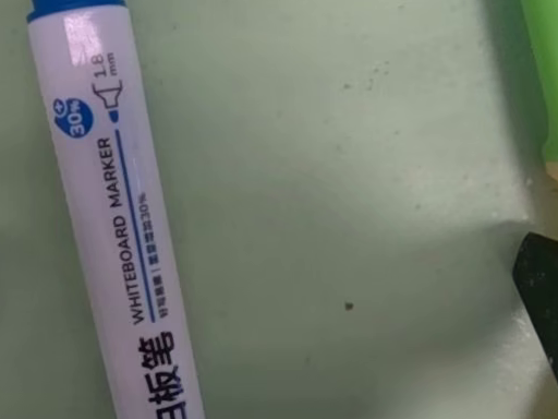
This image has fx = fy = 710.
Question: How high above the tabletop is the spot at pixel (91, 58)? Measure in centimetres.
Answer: The spot at pixel (91, 58) is 1.6 centimetres above the tabletop.

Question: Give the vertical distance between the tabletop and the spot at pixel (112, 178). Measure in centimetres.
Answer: Relative to the tabletop, the height of the spot at pixel (112, 178) is 1.5 centimetres.

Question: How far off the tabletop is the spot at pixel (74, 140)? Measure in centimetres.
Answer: The spot at pixel (74, 140) is 1.5 centimetres above the tabletop.

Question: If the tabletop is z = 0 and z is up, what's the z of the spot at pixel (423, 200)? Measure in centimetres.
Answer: Relative to the tabletop, the height of the spot at pixel (423, 200) is 0.0 centimetres.

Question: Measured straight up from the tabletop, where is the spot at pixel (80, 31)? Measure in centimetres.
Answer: The spot at pixel (80, 31) is 1.5 centimetres above the tabletop.

